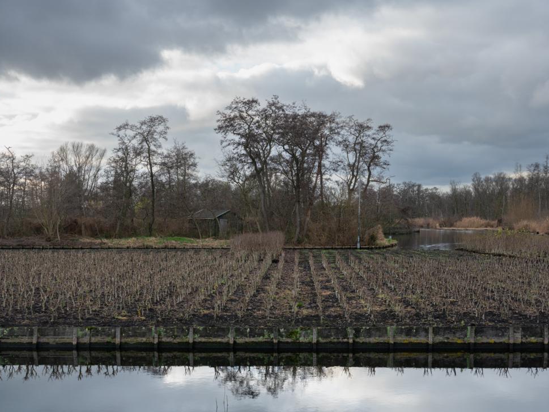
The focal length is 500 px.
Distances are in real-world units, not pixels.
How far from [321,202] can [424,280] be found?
18.5 metres

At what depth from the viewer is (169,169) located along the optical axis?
38.7 metres

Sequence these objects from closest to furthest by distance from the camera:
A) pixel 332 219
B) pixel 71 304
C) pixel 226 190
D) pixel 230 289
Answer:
pixel 71 304 → pixel 230 289 → pixel 332 219 → pixel 226 190

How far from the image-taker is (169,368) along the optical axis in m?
7.51

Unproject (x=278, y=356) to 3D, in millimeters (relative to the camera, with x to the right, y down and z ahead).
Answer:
(63, 2335, 7829)

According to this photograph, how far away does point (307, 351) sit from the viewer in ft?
26.1

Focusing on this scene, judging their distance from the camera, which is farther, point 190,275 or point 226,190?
point 226,190

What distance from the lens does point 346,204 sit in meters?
31.0

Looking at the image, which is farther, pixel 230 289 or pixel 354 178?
pixel 354 178

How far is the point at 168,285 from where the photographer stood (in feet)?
42.0

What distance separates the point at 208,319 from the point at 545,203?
66.9m

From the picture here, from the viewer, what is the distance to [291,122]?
2898cm

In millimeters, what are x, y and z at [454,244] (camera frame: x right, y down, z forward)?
(12522, 2685, 34813)

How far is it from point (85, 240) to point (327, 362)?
25418mm

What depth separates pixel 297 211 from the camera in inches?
1186

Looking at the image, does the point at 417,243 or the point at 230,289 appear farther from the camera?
the point at 417,243

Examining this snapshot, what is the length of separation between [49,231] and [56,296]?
20.5m

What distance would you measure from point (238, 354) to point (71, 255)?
1542 cm

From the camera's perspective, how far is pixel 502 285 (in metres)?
13.1

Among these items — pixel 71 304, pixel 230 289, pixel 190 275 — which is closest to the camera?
pixel 71 304

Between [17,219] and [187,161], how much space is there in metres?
13.3

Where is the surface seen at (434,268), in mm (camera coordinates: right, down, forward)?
(5241, 2037, 16336)

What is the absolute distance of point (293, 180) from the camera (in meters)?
30.5
